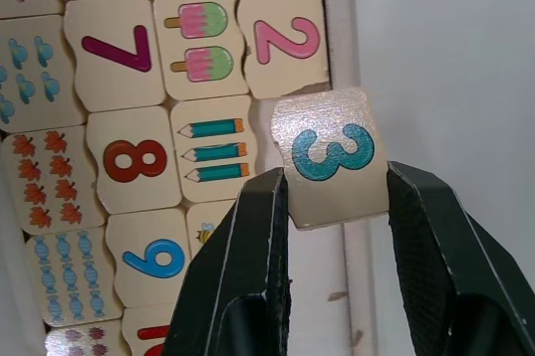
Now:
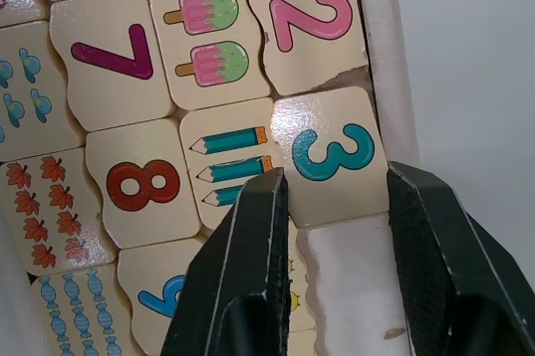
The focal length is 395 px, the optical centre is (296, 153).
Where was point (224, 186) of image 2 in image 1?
[205, 165]
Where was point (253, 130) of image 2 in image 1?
[232, 121]
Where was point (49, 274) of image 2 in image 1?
[44, 234]
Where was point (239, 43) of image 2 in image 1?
[226, 48]
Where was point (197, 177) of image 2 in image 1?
[182, 156]
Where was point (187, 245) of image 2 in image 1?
[170, 213]
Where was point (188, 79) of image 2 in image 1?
[181, 74]
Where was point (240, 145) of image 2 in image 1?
[221, 132]
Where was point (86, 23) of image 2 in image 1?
[96, 20]
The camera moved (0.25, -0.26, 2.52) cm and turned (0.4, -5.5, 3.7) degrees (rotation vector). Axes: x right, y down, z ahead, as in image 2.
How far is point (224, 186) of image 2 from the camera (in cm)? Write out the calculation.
Match in image 1: (205, 165)
Lens distortion: small
Corrected for the turn = (205, 165) rotated by (-0.4, 5.5, -3.7) degrees = (245, 172)
Parallax in x = 245 - 224 = 21 px
Pixels from centre = 245 - 296 = -51 px
Depth = (focal length * move right - pixels from centre * move ahead) / parallax = (395 * 0.25 - (-51) * 2.52) / 21 = (98.75 - (-128.52)) / 21 = 227.27 / 21 = 10.8 cm
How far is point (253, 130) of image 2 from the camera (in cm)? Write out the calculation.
Match in image 1: (232, 121)
Lens distortion: small
Corrected for the turn = (232, 121) rotated by (-0.4, 5.5, -3.7) degrees = (269, 127)
Parallax in x = 269 - 253 = 16 px
Pixels from centre = 269 - 296 = -27 px
Depth = (focal length * move right - pixels from centre * move ahead) / parallax = (395 * 0.25 - (-27) * 2.52) / 16 = (98.75 - (-68.04)) / 16 = 166.79 / 16 = 10.4 cm
